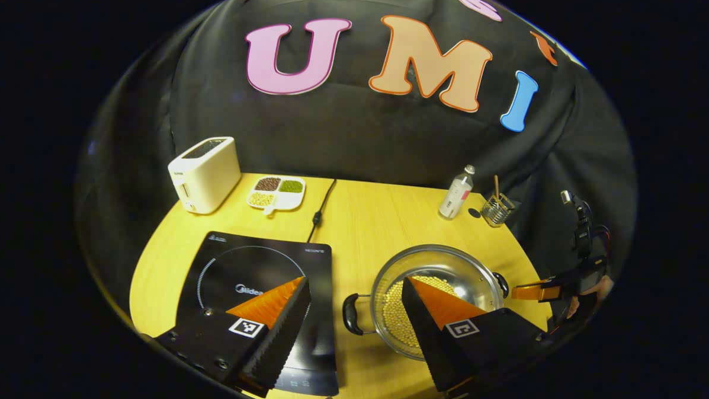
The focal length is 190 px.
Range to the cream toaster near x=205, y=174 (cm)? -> 33.6 centimeters
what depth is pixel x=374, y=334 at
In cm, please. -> 23.9 centimeters
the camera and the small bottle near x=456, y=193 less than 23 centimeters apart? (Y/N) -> N
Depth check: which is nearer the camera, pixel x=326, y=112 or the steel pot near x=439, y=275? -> the steel pot near x=439, y=275
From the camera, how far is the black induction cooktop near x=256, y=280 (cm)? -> 25.0 centimeters
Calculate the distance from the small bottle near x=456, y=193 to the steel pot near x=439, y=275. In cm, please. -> 26.0 centimeters
